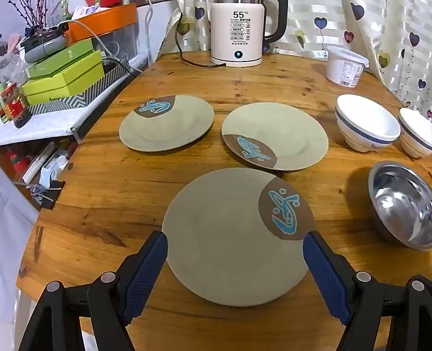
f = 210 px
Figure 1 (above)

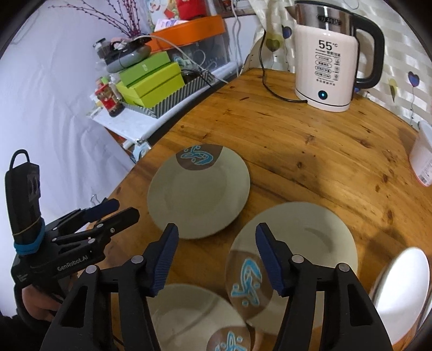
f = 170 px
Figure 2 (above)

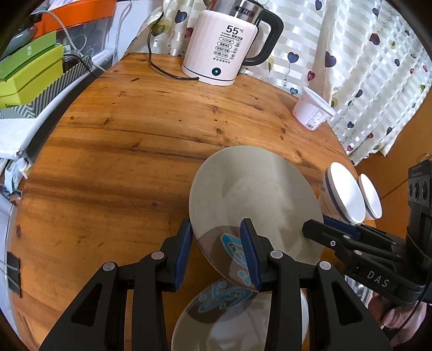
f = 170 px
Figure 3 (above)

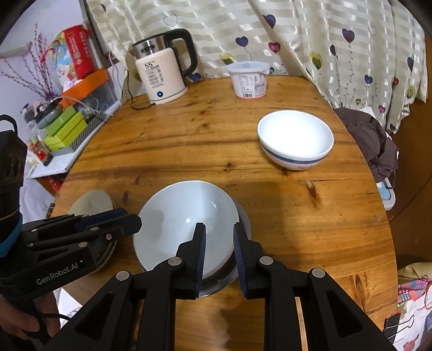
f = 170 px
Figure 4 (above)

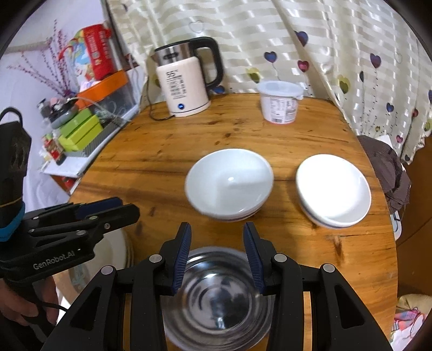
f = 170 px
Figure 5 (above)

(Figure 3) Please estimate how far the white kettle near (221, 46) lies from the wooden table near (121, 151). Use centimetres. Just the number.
29.0
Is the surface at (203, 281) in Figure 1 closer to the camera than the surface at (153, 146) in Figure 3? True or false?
true
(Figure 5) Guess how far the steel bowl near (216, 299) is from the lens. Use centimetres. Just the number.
16.7
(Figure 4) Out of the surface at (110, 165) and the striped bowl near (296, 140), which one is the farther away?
surface at (110, 165)
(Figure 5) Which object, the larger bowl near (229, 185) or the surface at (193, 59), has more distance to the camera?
surface at (193, 59)
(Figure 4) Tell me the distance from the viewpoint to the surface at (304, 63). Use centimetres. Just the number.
51.0
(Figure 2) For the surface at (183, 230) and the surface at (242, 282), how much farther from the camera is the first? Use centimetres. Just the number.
4.9
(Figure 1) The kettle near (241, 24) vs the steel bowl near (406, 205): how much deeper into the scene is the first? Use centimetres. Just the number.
21.8
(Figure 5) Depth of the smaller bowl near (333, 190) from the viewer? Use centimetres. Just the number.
19.8
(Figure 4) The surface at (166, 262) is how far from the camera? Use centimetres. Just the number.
7.4
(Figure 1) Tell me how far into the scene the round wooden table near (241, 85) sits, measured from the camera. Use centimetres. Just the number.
42.1
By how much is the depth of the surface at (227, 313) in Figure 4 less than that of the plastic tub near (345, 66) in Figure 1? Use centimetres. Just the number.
24.7
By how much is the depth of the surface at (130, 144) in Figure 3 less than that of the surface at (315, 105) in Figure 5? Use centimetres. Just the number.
23.3
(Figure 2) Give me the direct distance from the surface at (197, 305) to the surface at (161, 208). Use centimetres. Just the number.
13.9
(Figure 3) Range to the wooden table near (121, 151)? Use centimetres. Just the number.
18.1
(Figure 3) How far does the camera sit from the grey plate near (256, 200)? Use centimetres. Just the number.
15.7
